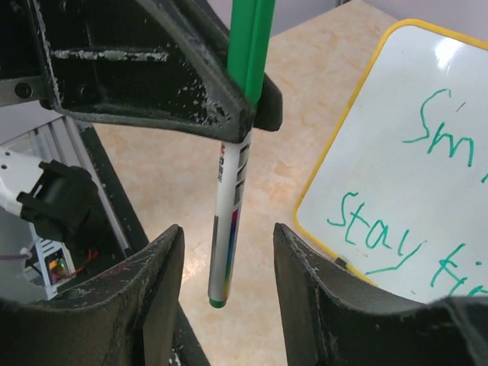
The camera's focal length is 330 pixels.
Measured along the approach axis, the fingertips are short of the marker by seven millimetres.
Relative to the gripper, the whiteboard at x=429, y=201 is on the right.
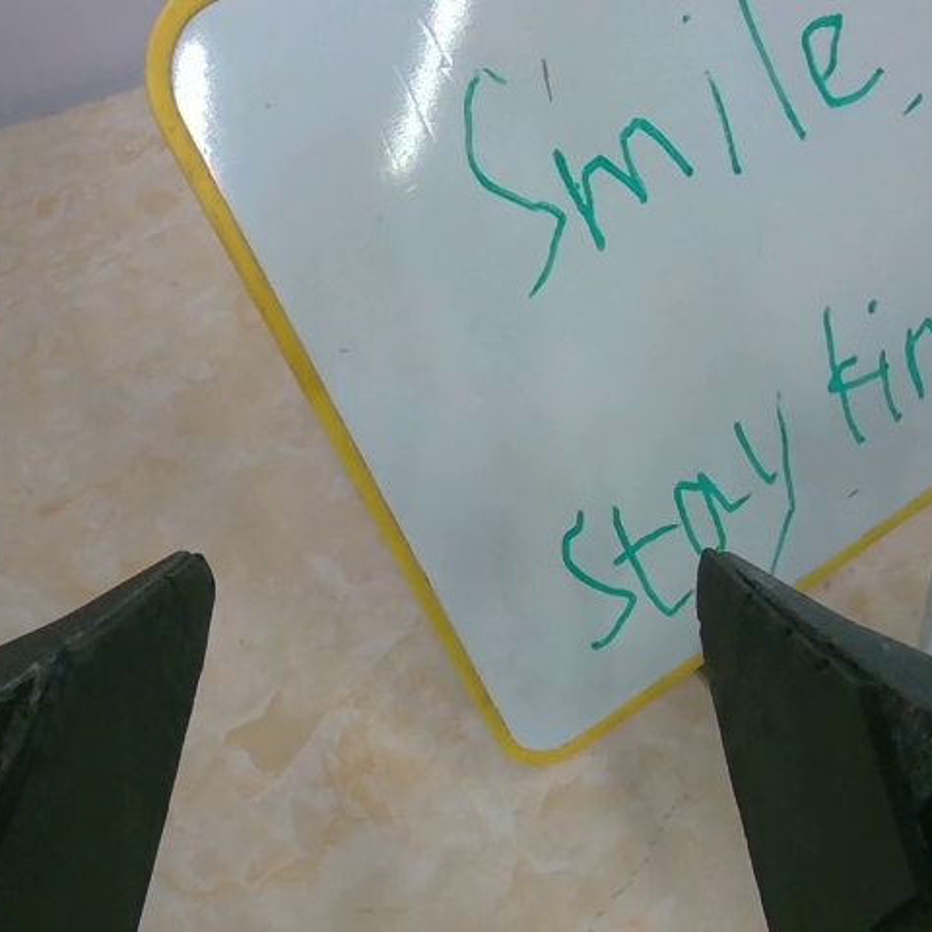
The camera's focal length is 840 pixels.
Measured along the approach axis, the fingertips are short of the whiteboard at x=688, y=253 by one hundred forty-eight millimetres.
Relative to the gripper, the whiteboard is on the right.
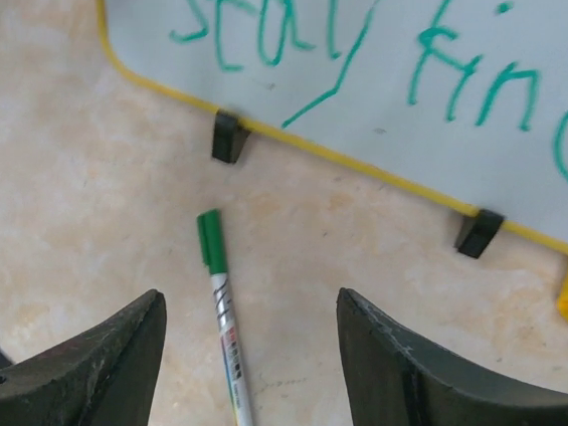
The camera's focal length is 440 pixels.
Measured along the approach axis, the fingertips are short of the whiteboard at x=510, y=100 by ninety-three millimetres.
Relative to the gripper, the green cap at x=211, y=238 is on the left.
